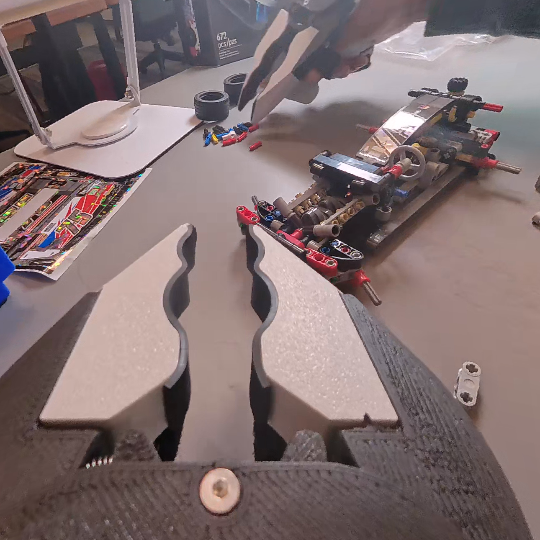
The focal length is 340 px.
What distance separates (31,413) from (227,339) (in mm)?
147

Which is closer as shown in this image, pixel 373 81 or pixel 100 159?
pixel 100 159

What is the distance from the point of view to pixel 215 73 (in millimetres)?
529

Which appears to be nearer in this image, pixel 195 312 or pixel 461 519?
pixel 461 519

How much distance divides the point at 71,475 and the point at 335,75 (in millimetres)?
416

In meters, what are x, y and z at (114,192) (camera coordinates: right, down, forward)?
(-0.159, -0.078, 0.318)

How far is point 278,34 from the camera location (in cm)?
34.2

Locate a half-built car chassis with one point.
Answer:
(386,189)

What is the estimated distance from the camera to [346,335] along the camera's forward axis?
0.086 m

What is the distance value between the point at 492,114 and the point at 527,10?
8.4 cm

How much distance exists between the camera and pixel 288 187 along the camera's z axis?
0.999 feet

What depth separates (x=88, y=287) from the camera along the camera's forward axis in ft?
0.775

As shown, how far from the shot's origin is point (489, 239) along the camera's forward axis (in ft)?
0.818

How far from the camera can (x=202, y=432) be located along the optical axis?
0.169m

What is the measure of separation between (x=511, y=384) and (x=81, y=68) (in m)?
2.087

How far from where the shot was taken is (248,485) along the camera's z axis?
0.052 m

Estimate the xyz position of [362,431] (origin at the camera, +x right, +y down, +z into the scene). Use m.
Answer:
(0.016, 0.030, 0.067)

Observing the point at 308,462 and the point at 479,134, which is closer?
the point at 308,462
